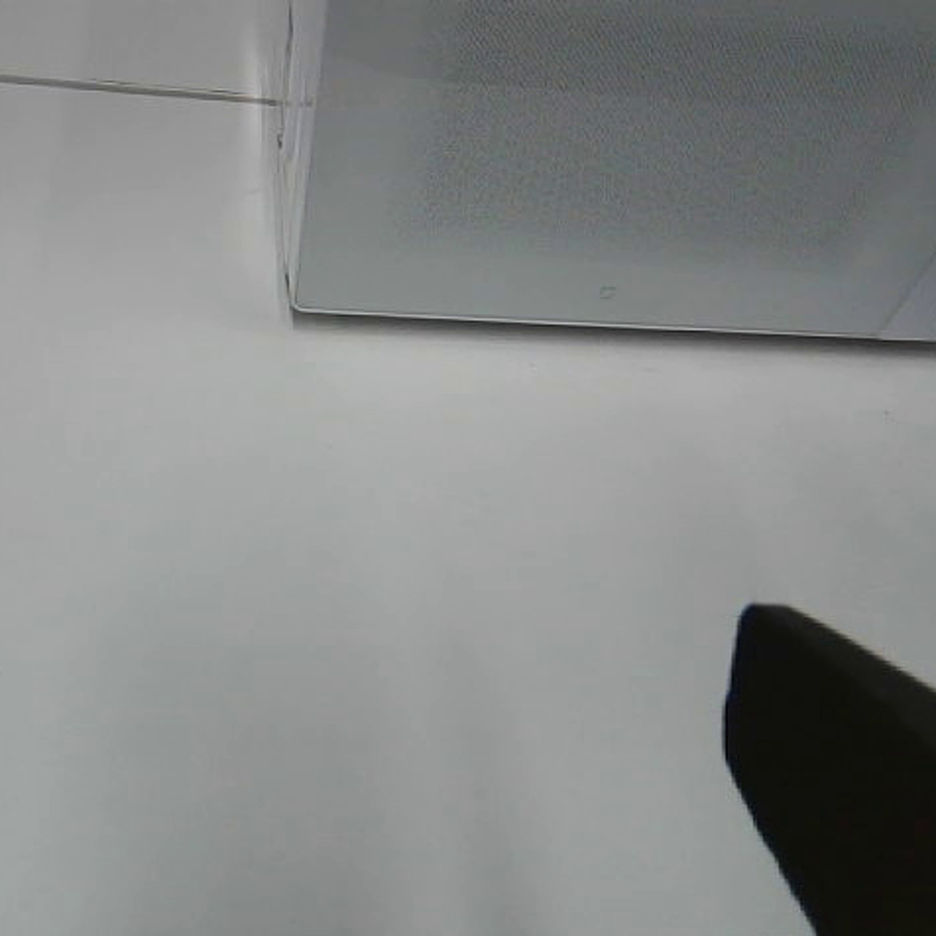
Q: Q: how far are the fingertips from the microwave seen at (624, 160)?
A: 418 mm
